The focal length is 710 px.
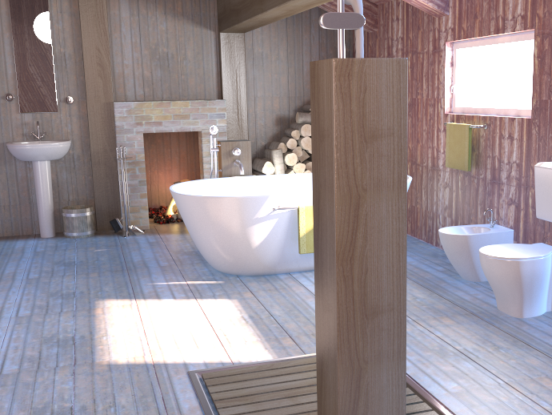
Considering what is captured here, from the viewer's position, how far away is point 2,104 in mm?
7110

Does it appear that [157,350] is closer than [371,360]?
No

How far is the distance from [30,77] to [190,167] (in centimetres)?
232

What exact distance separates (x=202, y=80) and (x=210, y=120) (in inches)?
18.1

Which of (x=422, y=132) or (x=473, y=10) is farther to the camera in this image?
(x=422, y=132)

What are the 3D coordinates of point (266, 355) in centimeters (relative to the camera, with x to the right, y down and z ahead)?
(-5, 79, 377)

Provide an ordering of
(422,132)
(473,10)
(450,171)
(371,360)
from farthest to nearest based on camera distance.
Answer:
(422,132) > (450,171) > (473,10) > (371,360)

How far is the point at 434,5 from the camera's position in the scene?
5696 mm

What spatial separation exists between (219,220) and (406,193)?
2910 mm

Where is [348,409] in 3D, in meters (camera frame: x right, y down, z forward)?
(0.25, 0.70, 2.44)

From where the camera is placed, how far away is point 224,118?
24.5 ft

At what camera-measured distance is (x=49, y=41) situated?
710cm

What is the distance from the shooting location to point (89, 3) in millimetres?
7085

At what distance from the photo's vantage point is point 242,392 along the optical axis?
10.8ft

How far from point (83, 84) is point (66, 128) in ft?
1.56

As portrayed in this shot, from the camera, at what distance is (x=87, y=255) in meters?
6.32

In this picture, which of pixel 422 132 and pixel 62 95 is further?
pixel 62 95

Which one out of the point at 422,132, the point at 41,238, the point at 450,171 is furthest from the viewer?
the point at 41,238

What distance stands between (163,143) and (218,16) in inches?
76.0

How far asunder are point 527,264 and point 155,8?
4835mm

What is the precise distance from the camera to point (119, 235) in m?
7.13

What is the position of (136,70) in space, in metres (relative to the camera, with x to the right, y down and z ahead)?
(-1.42, -1.39, 7.38)

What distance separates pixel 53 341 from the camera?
13.5ft
